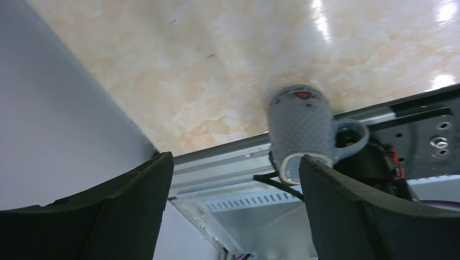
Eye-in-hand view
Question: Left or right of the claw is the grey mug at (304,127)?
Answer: right

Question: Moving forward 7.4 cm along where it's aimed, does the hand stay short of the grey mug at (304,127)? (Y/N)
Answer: N

